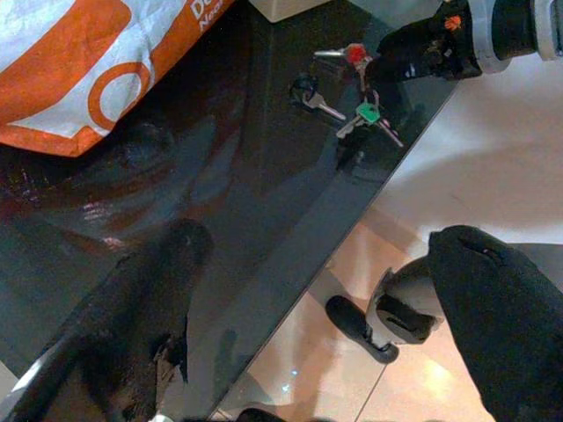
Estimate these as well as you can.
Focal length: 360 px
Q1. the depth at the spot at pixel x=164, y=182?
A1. Maybe 27.8 centimeters.

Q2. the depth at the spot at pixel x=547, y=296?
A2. Maybe 6.7 centimeters.

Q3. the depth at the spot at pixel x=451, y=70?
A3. Maybe 27.8 centimeters.

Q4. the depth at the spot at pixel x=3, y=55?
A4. Maybe 19.1 centimeters.

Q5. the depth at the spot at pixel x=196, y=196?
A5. Maybe 27.7 centimeters.

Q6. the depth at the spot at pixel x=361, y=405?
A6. Maybe 73.7 centimeters.

